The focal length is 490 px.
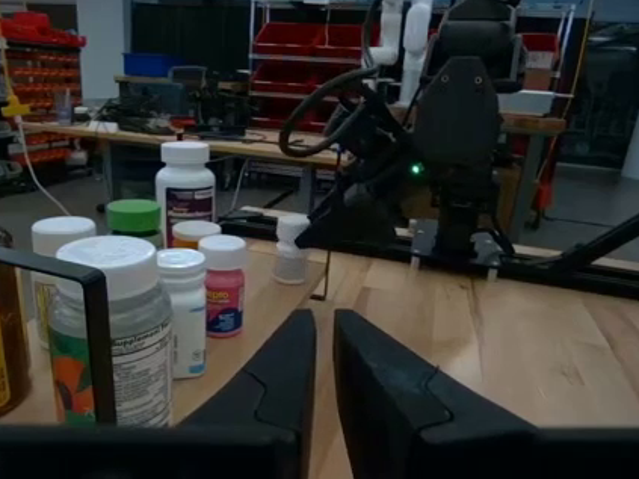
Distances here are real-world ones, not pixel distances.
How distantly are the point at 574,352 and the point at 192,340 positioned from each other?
1.348 ft

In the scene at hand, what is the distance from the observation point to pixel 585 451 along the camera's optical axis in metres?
0.036

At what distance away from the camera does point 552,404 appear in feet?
1.438

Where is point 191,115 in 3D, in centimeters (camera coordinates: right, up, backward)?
(-77.4, 74.1, -289.8)

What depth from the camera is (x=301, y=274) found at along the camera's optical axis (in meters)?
0.557

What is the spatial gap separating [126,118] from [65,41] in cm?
204.3

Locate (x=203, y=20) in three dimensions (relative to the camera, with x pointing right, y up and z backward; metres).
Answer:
(-1.008, 1.885, -4.177)

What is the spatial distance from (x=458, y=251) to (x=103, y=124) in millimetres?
2337

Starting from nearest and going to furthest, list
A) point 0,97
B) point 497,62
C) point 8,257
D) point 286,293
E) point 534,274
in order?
point 8,257
point 497,62
point 286,293
point 534,274
point 0,97

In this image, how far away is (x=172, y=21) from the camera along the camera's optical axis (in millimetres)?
4215

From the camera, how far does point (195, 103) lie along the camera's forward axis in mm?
2876

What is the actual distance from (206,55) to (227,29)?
0.284 m

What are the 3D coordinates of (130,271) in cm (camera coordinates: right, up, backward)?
(-9.2, -1.5, -23.2)

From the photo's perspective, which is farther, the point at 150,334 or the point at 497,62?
the point at 497,62

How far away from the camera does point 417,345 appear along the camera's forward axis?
0.518 meters

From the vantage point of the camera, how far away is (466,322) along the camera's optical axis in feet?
1.898

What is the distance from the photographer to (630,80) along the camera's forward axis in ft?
14.866

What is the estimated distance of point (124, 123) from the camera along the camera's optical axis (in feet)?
8.446

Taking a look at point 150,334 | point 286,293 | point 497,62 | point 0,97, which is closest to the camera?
point 150,334

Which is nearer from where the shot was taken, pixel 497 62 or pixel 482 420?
pixel 482 420

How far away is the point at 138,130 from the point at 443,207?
83.64 inches

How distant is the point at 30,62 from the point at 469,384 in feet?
14.755
